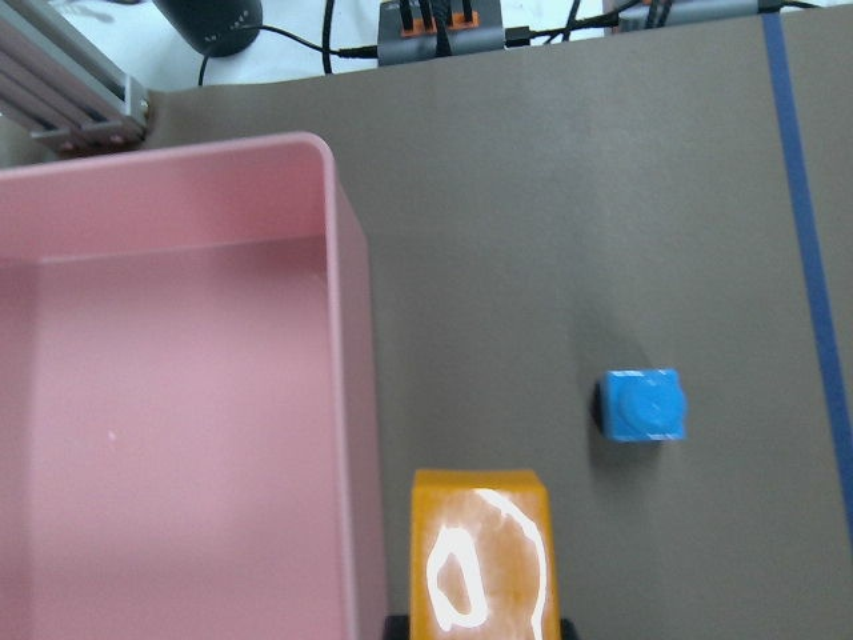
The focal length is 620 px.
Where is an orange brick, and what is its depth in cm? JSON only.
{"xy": [480, 552], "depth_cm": 13.2}
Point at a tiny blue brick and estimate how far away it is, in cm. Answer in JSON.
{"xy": [643, 404], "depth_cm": 26.5}
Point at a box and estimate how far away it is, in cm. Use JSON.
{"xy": [335, 335], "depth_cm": 24.2}
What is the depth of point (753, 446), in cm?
31.0
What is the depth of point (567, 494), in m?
0.317
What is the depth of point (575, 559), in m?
0.311
